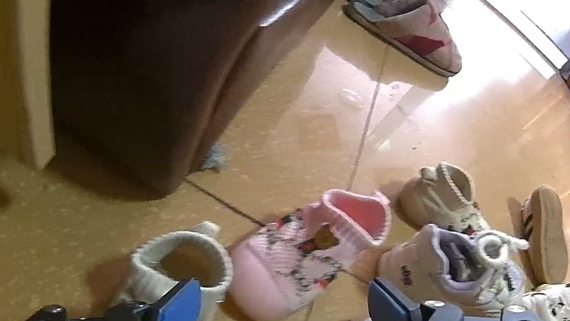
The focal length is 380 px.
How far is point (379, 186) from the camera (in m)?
0.409
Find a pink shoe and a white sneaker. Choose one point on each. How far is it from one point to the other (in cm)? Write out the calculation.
Pink shoe: at (289, 259), depth ≈ 26.6 cm
White sneaker: at (440, 198), depth ≈ 37.1 cm
Gap in the image plane ≈ 16.3 cm
Depth gap = 37.1 - 26.6 = 10.5 cm
Straight-line distance = √(gap in the image plane² + depth gap²) = √(16.3² + 10.5²) = 19.4 cm
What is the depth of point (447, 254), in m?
0.305
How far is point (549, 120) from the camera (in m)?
0.963
